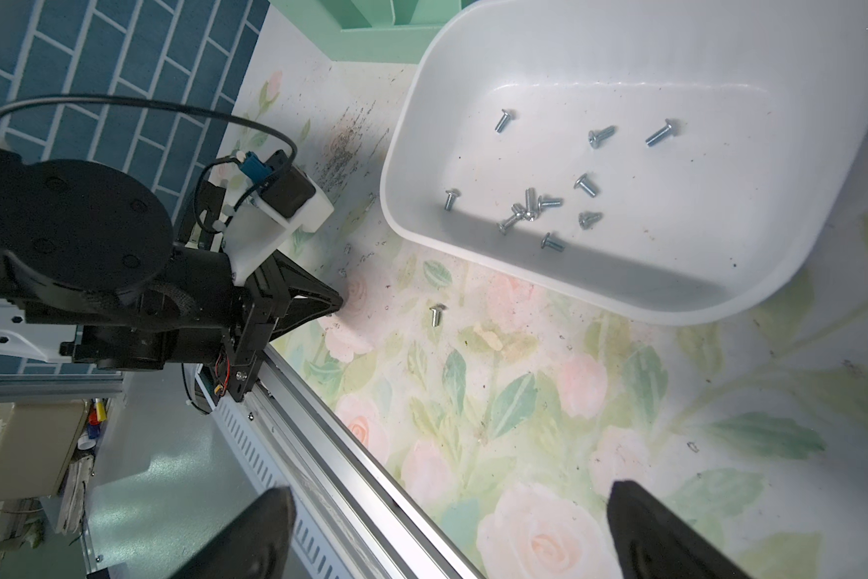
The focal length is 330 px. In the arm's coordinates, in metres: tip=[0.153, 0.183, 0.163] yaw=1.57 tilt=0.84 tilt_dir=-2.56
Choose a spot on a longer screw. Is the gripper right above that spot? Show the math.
Longer screw: at (666, 130)
Going straight down, the gripper lands at: (563, 431)
Error right in the image ≈ 0.078 m
Error up in the image ≈ 0.179 m
Image right, in the arm's axes = (cos(yaw), sin(yaw)) = (cos(1.57), sin(1.57)) = (0.001, 1.000)
Image up, in the arm's axes = (-sin(yaw), cos(yaw)) = (-1.000, 0.001)
Move = error right · image right + error up · image up = 0.078 · (0.001, 1.000) + 0.179 · (-1.000, 0.001) = (-0.179, 0.078) m
Goal = tip + move = (0.153, 0.183) + (-0.179, 0.078) = (-0.026, 0.261) m
Length of the move = √((-0.179)² + 0.078²) = 0.195 m
Lined up (within 0.02 m)? 0.195 ≥ 0.02, so no
